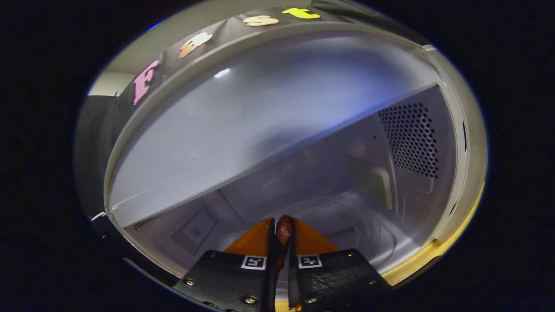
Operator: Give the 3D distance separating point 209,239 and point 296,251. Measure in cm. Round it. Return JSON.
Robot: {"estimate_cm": 21}
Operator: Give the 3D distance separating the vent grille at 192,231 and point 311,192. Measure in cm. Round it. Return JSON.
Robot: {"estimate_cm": 25}
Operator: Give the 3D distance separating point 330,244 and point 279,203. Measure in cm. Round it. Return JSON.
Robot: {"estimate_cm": 21}
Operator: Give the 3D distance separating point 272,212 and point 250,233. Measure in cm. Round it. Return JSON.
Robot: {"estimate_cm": 20}
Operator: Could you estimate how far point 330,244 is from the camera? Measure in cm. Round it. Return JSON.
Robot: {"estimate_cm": 8}
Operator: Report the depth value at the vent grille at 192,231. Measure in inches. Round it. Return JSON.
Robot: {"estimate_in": 7}
